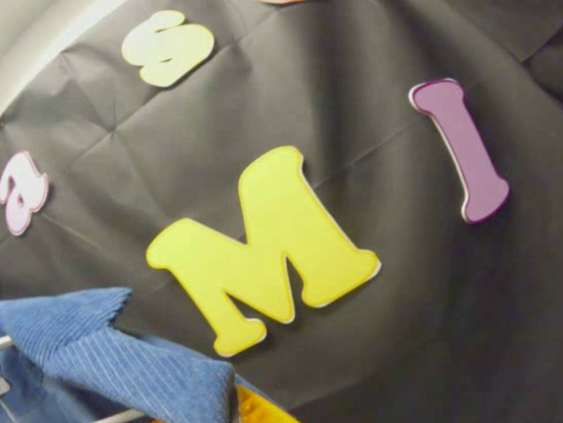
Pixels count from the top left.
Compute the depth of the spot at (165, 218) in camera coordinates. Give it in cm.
It's about 58.1 centimeters away.
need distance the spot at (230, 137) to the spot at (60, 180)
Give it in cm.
About 42.0 centimeters.
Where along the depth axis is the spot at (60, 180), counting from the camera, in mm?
633 millimeters or so.
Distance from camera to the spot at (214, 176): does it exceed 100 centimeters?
no
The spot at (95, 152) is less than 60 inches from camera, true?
yes
